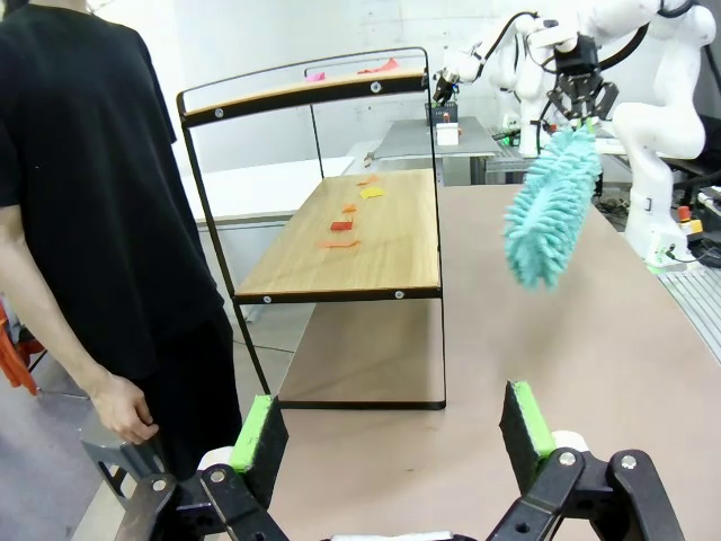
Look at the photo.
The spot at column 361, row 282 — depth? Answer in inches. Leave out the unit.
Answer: 14.8
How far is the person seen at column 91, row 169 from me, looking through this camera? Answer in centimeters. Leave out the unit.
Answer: 45.4
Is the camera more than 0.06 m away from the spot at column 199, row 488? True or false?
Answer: true
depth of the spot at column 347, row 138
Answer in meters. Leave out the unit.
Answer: 3.369
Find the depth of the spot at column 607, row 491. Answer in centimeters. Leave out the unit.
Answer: 7.7
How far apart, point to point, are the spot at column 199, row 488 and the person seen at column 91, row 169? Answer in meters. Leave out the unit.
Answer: 0.525
